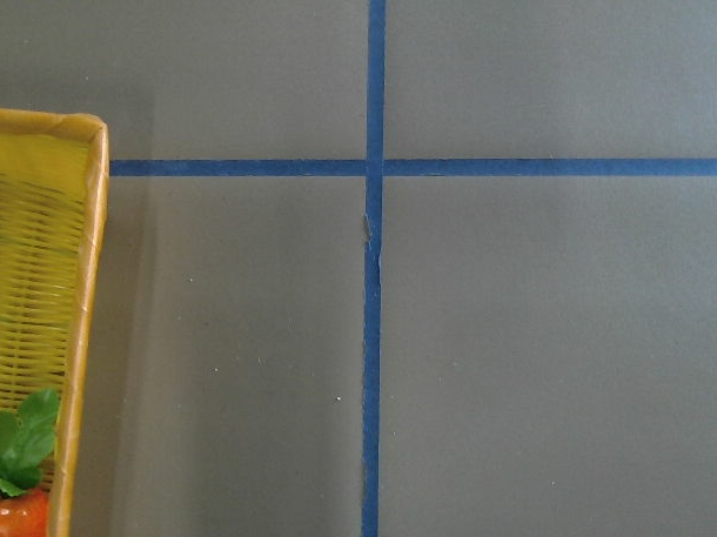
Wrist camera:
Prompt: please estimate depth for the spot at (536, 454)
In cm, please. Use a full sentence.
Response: The camera is separated from the spot at (536, 454) by 32.7 centimetres.

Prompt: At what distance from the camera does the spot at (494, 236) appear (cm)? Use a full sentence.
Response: From where the picture was taken, the spot at (494, 236) is about 32.6 centimetres away.

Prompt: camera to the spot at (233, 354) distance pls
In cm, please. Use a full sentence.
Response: In camera coordinates, the spot at (233, 354) has a depth of 33.7 centimetres.

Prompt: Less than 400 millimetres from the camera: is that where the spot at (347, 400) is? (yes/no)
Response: yes

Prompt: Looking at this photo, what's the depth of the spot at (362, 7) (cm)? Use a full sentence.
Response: The depth of the spot at (362, 7) is 32.8 centimetres.

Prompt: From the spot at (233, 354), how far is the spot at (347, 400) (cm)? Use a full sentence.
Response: A straight line from the spot at (233, 354) to the spot at (347, 400) would be 7.6 centimetres long.

